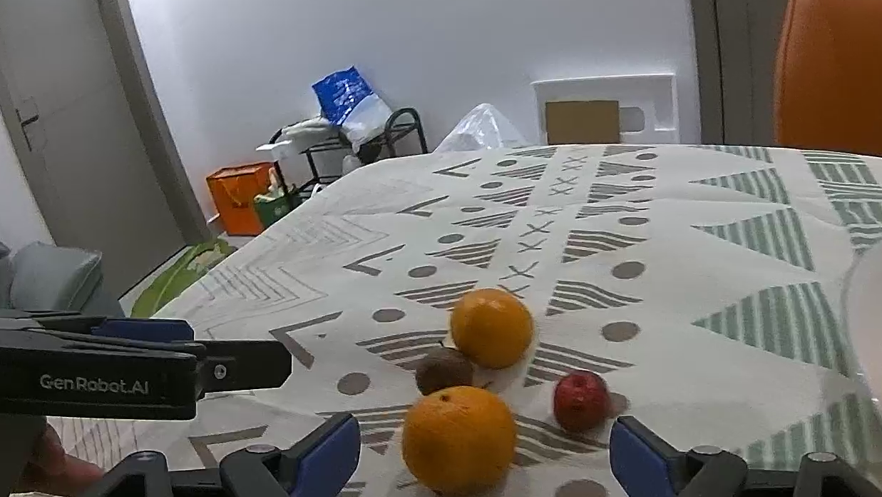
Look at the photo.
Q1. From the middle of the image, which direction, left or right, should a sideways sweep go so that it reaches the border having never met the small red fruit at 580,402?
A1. Left.

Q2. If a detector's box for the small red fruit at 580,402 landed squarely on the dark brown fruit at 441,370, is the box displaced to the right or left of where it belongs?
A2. Left.

